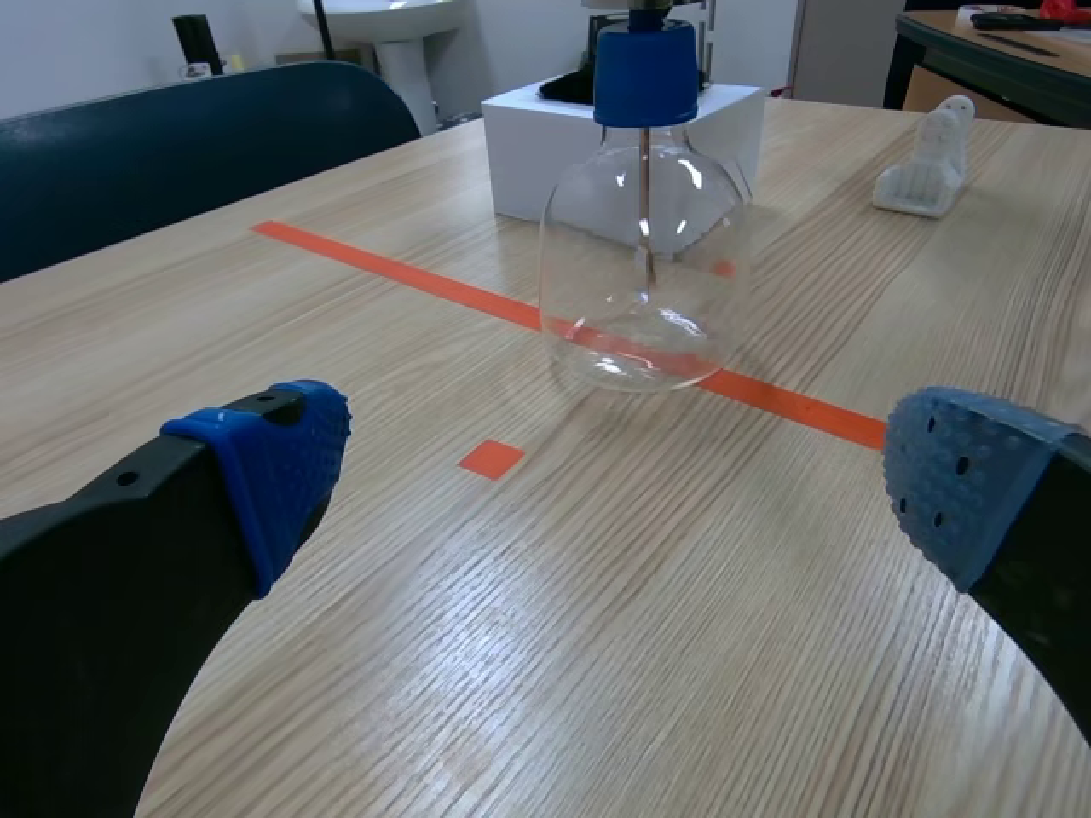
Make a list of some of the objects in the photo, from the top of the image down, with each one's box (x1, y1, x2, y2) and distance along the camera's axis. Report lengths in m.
1. dark blue chair: [0, 61, 419, 281]; 0.508 m
2. white box: [482, 82, 765, 222]; 0.437 m
3. white plastic part: [873, 95, 975, 218]; 0.450 m
4. clear glass bottle: [540, 126, 750, 392]; 0.255 m

